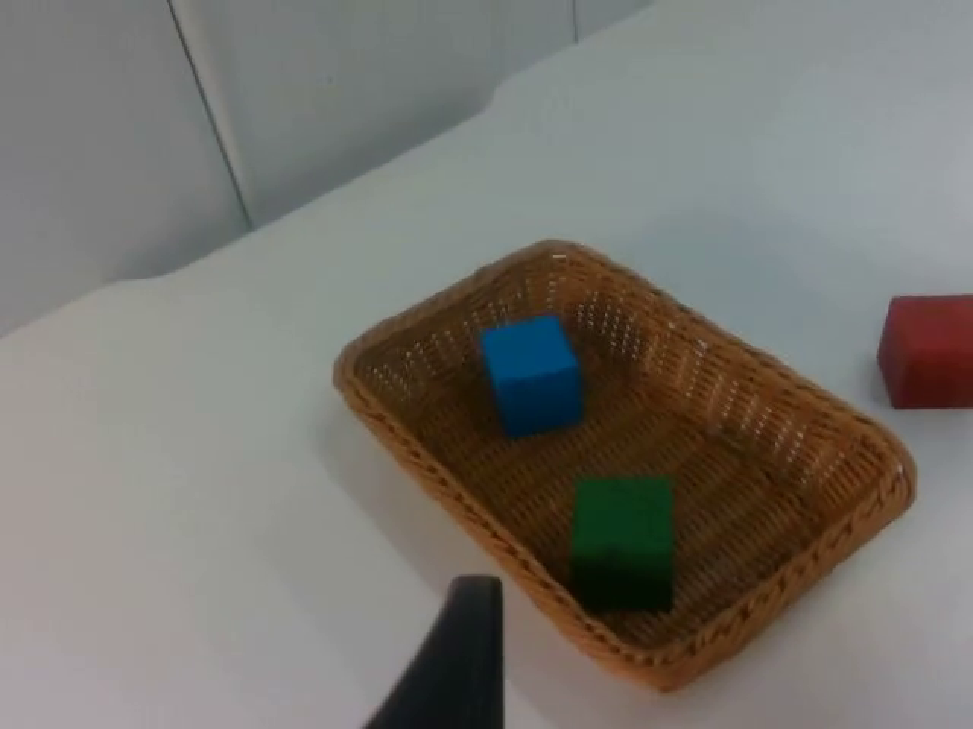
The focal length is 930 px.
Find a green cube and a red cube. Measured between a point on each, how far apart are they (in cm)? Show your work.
Green cube: pixel (624, 542), depth ~ 44.7 cm
Red cube: pixel (928, 337), depth ~ 54.5 cm
Gap in the image plane ~ 21.5 cm
Depth gap = 54.5 - 44.7 = 9.8 cm
Straight-line distance = sqrt(gap in the image plane**2 + depth gap**2) = sqrt(21.5**2 + 9.8**2) = 23.6 cm
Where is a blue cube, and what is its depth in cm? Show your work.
Pixel: (532, 363)
Opposite edges: (521, 322), (548, 430)
Size in the image = sqrt((548 - 521)**2 + (430 - 322)**2) = 111 px
Actual size ~ 6.8 cm
Depth = focal length * actual size / size in the image = 930 * 6.8 / 111 = 57.0 cm
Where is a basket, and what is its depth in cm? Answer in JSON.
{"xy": [788, 477], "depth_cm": 52.2}
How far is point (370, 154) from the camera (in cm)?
87.1
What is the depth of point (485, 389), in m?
0.61
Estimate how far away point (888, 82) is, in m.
0.86
